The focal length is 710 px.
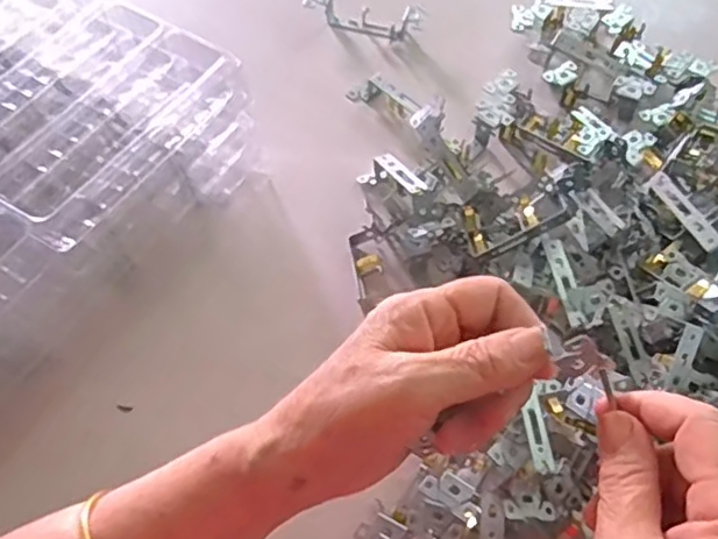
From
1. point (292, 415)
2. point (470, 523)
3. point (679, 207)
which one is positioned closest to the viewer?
point (292, 415)

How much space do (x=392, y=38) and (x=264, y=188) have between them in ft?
0.644

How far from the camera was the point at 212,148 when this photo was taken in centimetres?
51.1

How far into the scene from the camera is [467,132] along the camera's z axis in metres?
0.604

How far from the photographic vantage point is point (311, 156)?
1.914 ft

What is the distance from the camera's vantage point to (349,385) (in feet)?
0.955

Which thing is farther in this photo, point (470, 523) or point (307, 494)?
point (470, 523)

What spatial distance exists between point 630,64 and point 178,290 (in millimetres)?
418

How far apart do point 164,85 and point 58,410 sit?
23.0cm

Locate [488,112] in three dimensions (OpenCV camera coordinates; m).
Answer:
(0.104, -0.124, 0.571)

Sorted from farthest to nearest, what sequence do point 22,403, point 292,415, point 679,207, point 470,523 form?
point 679,207 → point 22,403 → point 470,523 → point 292,415

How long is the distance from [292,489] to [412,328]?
86mm

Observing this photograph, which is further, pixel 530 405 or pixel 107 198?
pixel 107 198

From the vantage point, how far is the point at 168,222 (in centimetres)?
51.2

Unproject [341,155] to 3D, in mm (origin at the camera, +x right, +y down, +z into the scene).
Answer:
(-12, -90, 585)

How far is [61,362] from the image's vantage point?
0.464 meters

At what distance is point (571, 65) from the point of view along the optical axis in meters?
0.600

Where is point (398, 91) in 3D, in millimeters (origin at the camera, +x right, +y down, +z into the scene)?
(35, -145, 602)

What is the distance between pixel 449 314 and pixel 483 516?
0.143m

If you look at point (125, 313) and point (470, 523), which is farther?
point (125, 313)

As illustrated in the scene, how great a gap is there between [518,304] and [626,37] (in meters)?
0.414

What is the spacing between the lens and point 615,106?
59.3 cm

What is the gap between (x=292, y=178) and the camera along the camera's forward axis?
1.874 feet
